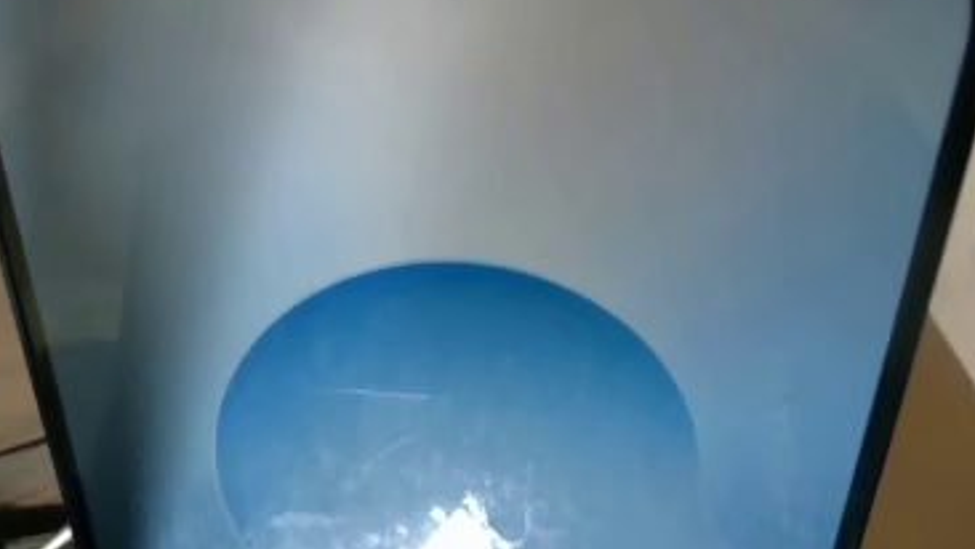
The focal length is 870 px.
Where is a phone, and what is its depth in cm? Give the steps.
Pixel: (472, 158)
Endpoints: (22, 329), (917, 338)
Size in the image = √((917 - 22)² + (338 - 329)²) = 895 px
True size ≈ 7.6 cm
Distance from the camera = focal length × true size / size in the image = 870 × 7.6 / 895 = 7.4 cm
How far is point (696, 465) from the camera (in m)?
0.08
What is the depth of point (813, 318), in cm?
7.1
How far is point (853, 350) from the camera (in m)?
0.07
